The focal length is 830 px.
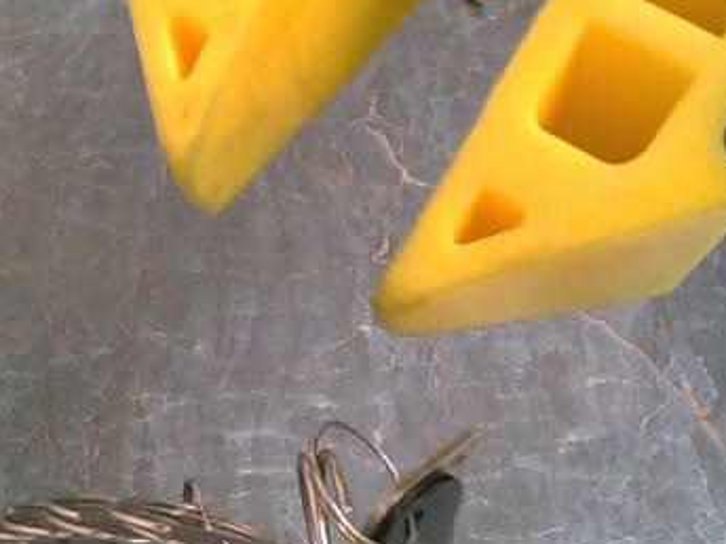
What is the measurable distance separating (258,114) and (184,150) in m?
0.013

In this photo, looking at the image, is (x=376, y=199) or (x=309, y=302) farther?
(x=376, y=199)

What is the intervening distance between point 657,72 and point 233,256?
243 millimetres

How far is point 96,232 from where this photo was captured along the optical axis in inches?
11.89

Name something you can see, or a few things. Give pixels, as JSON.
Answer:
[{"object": "keyring", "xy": [93, 534]}, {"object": "black key", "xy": [440, 507]}, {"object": "small wire ring", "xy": [332, 521]}]

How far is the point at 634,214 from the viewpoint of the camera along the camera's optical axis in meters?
0.074

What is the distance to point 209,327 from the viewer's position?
0.284m

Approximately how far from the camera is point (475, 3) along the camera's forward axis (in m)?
0.446

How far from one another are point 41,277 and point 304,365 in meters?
0.097

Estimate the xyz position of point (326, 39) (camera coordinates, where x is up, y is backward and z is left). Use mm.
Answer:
(28, -102, 5)

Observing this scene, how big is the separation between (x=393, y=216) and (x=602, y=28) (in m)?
0.260

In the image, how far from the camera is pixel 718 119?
73 millimetres

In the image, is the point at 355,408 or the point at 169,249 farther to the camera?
the point at 169,249

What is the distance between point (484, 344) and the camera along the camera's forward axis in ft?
0.986

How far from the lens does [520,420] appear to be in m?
0.283

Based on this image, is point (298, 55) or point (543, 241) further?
point (298, 55)

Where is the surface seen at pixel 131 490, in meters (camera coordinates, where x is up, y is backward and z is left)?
(-0.065, -0.241, 0.069)

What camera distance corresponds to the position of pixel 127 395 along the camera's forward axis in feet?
0.859
